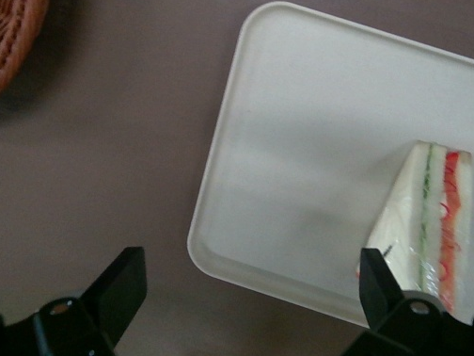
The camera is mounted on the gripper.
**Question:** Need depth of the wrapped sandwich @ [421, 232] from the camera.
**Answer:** 0.248 metres

